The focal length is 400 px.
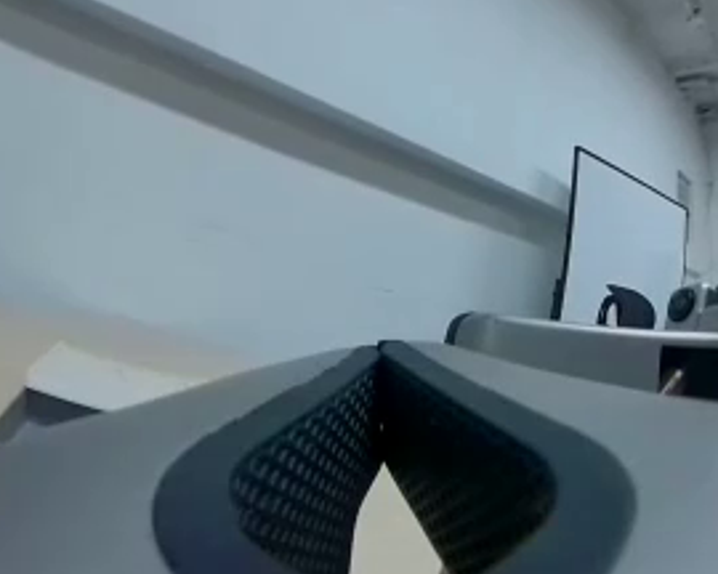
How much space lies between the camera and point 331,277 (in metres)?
1.26

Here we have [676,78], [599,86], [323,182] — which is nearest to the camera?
[323,182]

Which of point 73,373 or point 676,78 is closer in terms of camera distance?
point 73,373

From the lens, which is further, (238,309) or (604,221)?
(604,221)

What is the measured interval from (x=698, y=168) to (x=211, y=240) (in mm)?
3918

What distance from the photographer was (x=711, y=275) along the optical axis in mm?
2955

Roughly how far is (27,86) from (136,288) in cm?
57.6

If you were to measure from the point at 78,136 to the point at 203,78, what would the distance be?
0.36m

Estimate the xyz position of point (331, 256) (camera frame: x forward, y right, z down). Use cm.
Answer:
(124.4, -8.6, -9.1)

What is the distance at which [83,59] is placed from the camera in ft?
2.62

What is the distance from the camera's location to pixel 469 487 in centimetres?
8.7

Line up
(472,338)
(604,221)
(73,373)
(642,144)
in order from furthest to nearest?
(642,144) → (604,221) → (73,373) → (472,338)

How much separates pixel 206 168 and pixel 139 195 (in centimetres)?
18.7

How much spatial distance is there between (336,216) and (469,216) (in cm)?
57.3

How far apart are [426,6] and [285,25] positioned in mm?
562

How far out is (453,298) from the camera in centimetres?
152.1

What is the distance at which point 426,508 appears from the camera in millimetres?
103

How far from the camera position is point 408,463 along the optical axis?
0.358 ft

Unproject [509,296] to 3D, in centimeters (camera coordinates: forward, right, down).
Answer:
(168.9, 63.5, 6.0)

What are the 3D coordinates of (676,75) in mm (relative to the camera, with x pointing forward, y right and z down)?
(2451, 2711, -1582)

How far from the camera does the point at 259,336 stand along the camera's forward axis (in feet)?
3.85

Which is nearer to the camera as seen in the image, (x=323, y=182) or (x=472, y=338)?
(x=472, y=338)

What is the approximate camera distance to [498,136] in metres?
1.36
